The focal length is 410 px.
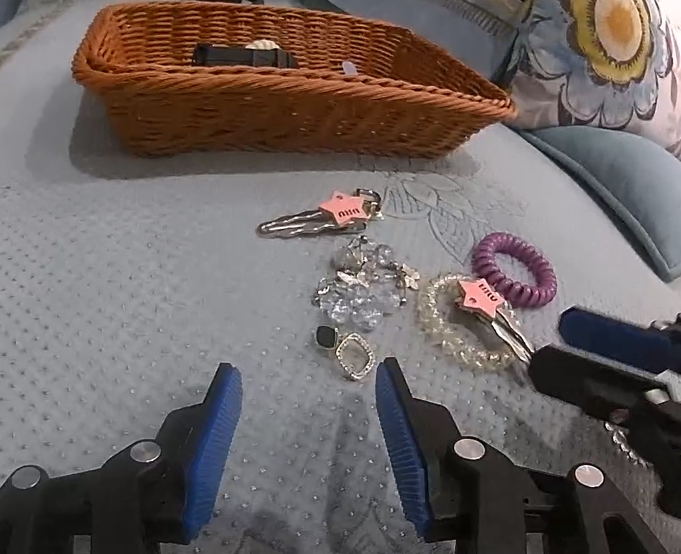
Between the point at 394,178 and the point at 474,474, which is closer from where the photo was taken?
the point at 474,474

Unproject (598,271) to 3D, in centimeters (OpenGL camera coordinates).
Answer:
(19.3, 0.3, -26.3)

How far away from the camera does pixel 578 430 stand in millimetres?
155

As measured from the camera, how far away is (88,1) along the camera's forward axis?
2.114 ft

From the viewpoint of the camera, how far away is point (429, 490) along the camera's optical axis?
2.70 inches

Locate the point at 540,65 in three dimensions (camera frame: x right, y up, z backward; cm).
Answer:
(26.2, 26.7, -43.3)

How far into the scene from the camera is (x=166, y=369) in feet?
0.424

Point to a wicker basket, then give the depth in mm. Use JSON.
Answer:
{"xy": [285, 110], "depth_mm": 209}

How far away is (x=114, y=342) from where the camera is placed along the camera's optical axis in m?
0.130

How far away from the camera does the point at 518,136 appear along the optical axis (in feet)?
1.579

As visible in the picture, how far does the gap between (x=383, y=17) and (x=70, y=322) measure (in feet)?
2.587

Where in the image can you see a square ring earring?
(355, 357)

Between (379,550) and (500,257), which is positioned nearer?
(379,550)

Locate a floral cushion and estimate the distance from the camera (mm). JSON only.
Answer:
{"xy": [606, 23], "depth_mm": 369}

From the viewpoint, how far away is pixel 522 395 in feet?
0.528

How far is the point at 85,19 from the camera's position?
0.482 meters

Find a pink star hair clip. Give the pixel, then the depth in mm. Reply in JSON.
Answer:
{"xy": [479, 297], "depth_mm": 176}

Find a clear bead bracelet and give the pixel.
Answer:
(446, 337)

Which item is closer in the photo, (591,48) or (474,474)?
(474,474)

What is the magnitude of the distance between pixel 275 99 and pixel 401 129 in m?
0.096

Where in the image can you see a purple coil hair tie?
[512,273]

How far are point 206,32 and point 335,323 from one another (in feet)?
0.926

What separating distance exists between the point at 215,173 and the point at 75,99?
15.8 centimetres
